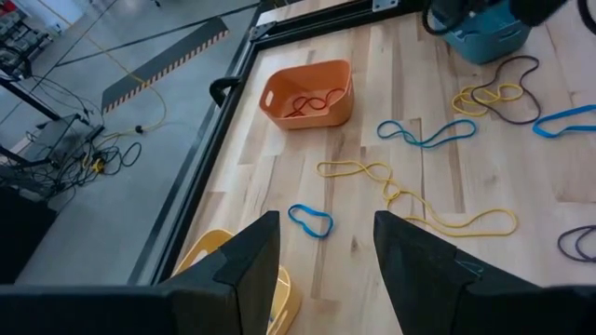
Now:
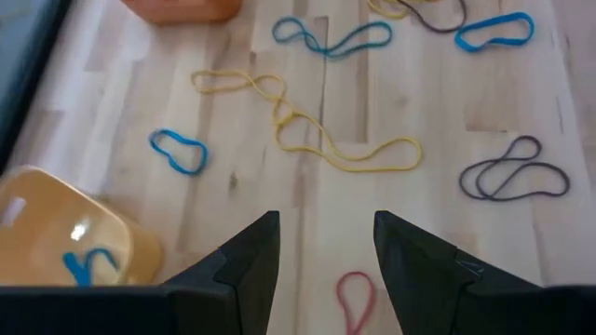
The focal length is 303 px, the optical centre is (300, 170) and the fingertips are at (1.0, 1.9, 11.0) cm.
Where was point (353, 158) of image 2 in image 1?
[454, 225]
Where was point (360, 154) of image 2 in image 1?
[460, 221]
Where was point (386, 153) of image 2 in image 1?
[484, 221]
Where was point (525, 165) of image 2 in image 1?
out of view
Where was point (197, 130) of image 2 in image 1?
[324, 205]
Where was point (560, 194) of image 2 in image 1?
out of view
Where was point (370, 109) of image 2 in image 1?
[464, 186]
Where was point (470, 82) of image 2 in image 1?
[553, 162]
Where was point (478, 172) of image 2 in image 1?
[576, 237]
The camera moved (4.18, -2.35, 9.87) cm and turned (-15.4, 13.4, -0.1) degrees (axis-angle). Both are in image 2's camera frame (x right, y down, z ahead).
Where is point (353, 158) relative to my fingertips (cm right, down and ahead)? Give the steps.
Match in image 1: (454, 225)
Lens distortion: small, but the point shifts too little to triangulate reliably
Depth ≈ 28.1 cm
Right of the camera = (x − centre x) × depth / focal length = (353 − 300) × 28.1 / 303 = 4.9 cm
Down from the camera = (y − centre y) × depth / focal length = (158 − 170) × 28.1 / 303 = -1.1 cm
From the fingertips = (right, down, depth) − fingertips = (4.9, -1.1, 28.1) − (1.0, 1.9, 11.0) = (3.9, -3.0, 17.1) cm
Between the fingers? no
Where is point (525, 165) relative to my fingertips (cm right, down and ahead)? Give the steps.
Match in image 1: out of view, so can't triangulate
Depth ≈ 25.4 cm
Right of the camera ≈ 19.1 cm
Down from the camera ≈ -0.4 cm
From the fingertips = (right, down, depth) − fingertips = (19.1, -0.4, 25.4) − (1.0, 1.9, 11.0) = (18.1, -2.3, 14.4) cm
Between the fingers? no
